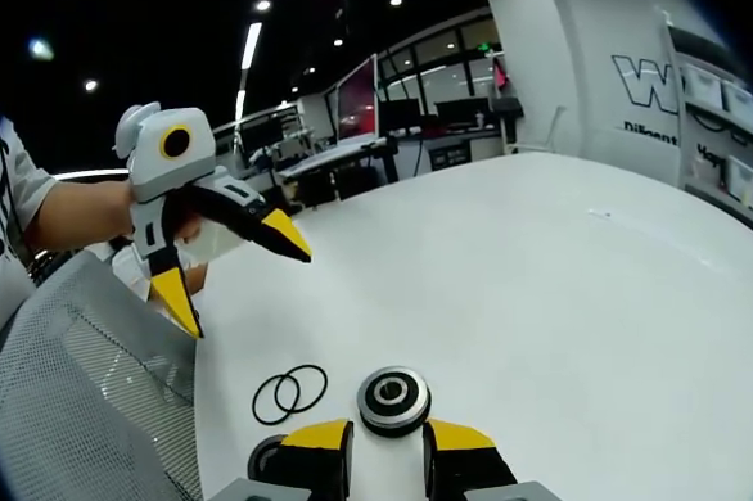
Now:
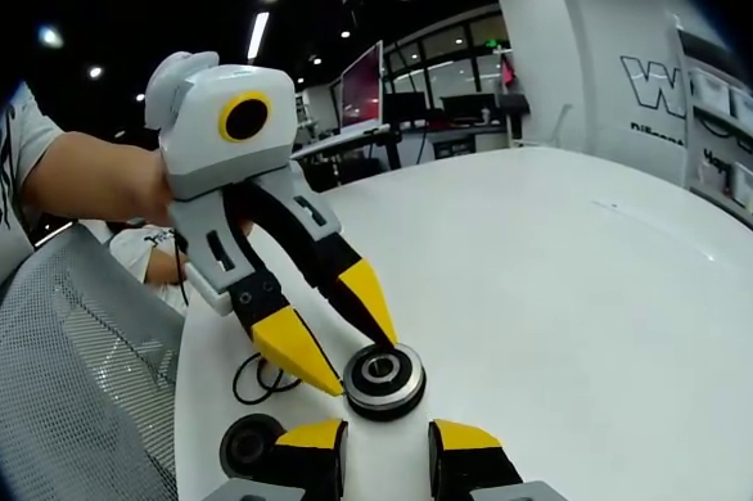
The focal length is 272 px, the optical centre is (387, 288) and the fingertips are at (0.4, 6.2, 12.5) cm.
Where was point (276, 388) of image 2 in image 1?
[295, 409]
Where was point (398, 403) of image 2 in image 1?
[407, 422]
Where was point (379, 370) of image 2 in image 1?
[389, 393]
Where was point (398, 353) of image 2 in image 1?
[406, 377]
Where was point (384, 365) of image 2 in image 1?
[394, 388]
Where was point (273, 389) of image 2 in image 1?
[291, 411]
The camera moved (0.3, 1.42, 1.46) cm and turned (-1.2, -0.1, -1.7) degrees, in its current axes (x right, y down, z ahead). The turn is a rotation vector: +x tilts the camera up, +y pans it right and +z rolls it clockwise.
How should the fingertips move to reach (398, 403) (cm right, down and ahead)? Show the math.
In image 1: (407, 422)
Lens distortion: too large to triangulate
Estimated depth ≈ 11.8 cm
Right of the camera ≈ 0.5 cm
Down from the camera ≈ 5.3 cm
From the fingertips = (right, down, depth) - fingertips = (0.5, 5.3, 11.8) - (0.4, 6.2, 12.5) = (0.1, -0.9, -0.7) cm
Between the fingers? yes
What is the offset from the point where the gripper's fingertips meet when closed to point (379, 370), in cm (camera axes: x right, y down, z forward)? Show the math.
In image 1: (389, 393)
Lens distortion: too large to triangulate
Estimated depth ≈ 13.2 cm
Right of the camera = (x - centre x) * depth / focal length = (379 - 387) * 13.2 / 272 = -0.4 cm
Down from the camera = (y - centre y) * depth / focal length = (370 - 288) * 13.2 / 272 = 4.0 cm
From the fingertips = (right, down, depth) - fingertips = (-0.4, 4.0, 13.2) - (0.4, 6.2, 12.5) = (-0.8, -2.2, 0.7) cm
Between the fingers? no
